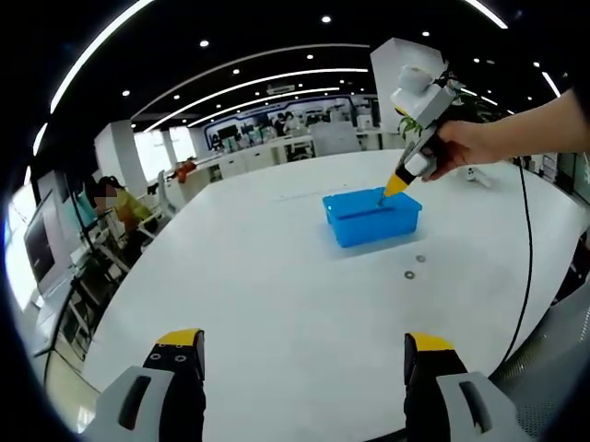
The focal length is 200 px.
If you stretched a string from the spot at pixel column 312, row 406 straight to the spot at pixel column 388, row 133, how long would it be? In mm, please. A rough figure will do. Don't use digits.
Three thousand five hundred twenty millimetres
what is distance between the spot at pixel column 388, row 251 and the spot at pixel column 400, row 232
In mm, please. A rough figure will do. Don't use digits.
Fifty-seven millimetres
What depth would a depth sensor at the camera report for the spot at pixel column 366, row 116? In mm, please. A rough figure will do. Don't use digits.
Two thousand eight hundred fifty-eight millimetres
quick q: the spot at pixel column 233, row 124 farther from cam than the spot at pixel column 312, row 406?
Yes
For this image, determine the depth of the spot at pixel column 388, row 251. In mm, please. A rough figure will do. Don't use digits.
Three hundred two millimetres
